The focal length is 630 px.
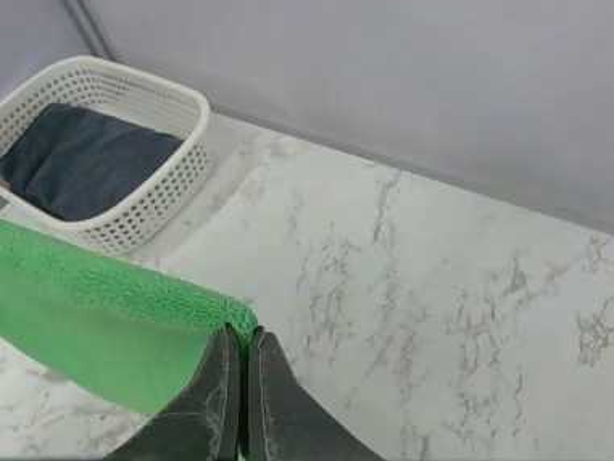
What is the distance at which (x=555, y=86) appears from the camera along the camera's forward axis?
54.9 centimetres

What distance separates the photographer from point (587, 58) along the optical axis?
0.513 metres

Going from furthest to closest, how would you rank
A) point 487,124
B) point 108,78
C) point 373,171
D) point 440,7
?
1. point 108,78
2. point 373,171
3. point 487,124
4. point 440,7

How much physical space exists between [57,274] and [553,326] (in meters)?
0.478

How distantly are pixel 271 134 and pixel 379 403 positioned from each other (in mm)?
399

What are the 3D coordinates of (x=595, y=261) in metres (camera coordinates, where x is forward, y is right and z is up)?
(0.592, 0.261, -0.029)

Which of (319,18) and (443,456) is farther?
(319,18)

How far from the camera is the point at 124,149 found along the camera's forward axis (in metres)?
0.839

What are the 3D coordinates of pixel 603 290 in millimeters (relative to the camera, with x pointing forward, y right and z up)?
(572, 259, -54)

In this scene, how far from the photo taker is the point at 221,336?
14.0 centimetres

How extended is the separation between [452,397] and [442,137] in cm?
27.4

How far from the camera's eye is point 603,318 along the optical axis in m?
0.555

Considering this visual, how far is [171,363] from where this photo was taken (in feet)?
0.554

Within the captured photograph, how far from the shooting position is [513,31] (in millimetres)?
533

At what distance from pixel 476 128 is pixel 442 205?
3.42 inches

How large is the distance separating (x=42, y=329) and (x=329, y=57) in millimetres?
543

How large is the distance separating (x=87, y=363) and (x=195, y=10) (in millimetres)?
651

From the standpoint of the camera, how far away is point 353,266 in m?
0.652

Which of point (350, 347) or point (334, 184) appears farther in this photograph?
point (334, 184)

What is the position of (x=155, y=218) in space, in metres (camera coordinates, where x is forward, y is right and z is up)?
(0.725, -0.177, 0.014)

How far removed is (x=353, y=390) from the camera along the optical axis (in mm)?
562

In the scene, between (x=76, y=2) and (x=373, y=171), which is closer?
(x=373, y=171)

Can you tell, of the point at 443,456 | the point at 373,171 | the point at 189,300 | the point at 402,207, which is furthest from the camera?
the point at 373,171
